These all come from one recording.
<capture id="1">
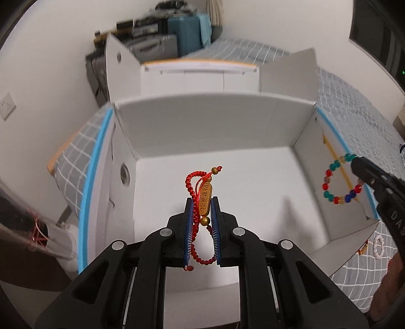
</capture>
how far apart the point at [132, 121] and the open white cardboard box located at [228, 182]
6.9 in
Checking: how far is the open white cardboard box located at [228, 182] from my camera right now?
9.9 in
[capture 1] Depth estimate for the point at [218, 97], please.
7.6 in
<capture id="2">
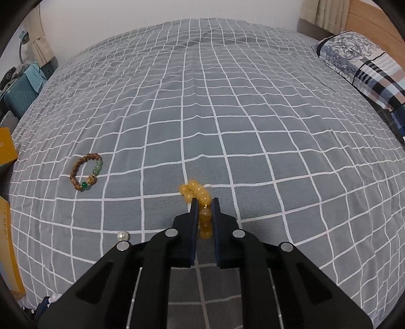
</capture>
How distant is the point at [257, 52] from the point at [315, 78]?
8.8 in
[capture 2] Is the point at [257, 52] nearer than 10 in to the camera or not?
nope
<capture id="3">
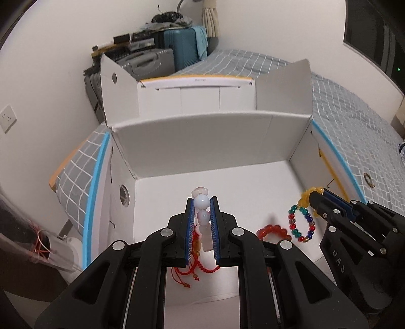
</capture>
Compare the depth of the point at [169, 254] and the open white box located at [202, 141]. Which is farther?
the open white box located at [202, 141]
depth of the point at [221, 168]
11.5 in
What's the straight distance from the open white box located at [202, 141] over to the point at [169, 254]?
7.3 in
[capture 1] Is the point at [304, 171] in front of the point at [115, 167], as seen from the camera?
nope
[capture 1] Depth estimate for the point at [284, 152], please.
11.6 in
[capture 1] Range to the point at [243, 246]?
2.6 in
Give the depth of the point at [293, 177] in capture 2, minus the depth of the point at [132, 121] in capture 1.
-1.5 in
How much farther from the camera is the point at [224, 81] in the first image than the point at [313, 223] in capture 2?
10.1 in
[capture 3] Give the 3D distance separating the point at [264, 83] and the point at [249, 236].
16.5 in
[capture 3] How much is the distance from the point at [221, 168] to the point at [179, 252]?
9.2 in
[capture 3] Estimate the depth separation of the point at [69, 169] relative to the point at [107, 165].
4.8 in
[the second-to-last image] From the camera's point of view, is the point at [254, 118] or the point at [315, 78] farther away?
the point at [315, 78]
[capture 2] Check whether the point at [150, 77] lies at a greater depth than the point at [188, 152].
yep
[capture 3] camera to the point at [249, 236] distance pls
2.9 in
